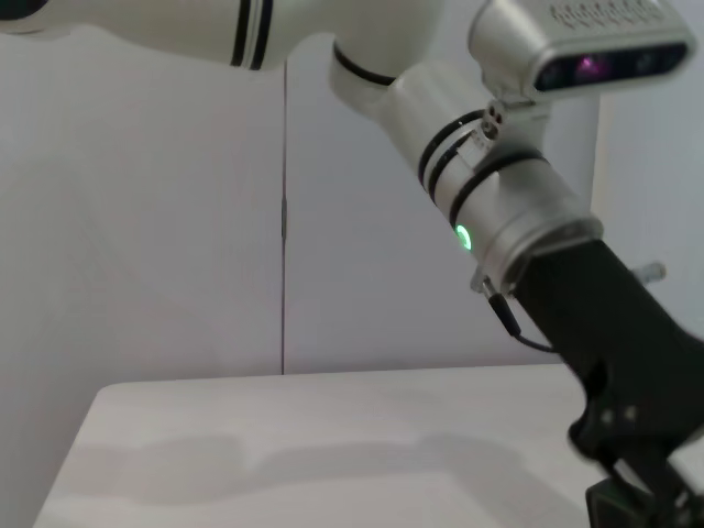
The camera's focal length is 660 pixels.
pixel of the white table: (274, 463)
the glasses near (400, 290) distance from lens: no glasses in view
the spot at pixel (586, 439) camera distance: 302 millimeters
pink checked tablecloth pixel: no pink checked tablecloth in this image
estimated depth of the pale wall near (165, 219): 686 millimeters
